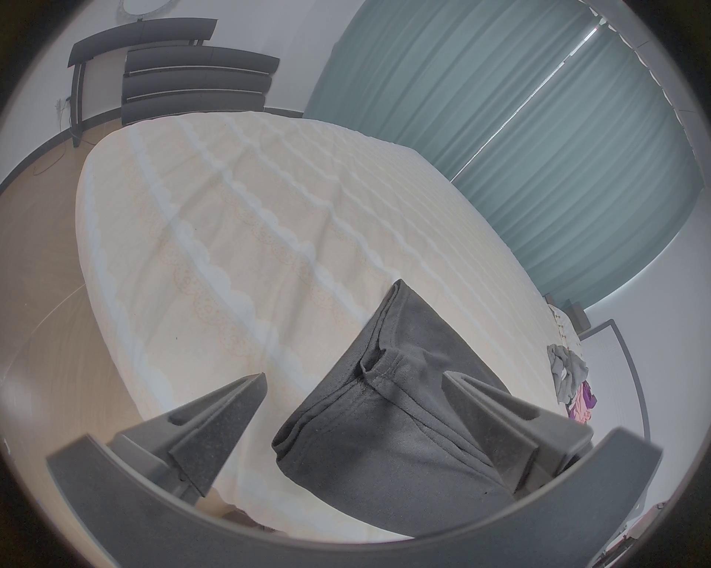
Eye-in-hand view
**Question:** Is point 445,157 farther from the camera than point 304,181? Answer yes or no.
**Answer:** yes

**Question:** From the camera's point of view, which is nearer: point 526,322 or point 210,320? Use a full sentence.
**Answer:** In the comparison between point 526,322 and point 210,320, the closer to the camera is point 210,320.

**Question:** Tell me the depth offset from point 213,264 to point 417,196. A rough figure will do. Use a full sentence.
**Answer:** From the camera, point 417,196 is more distant than point 213,264 by 34cm.

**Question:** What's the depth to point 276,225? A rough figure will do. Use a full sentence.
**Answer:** In this image, the depth of point 276,225 is roughly 18cm.

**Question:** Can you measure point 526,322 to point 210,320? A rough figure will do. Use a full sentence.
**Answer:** The Euclidean distance from point 526,322 to point 210,320 measures 74cm.

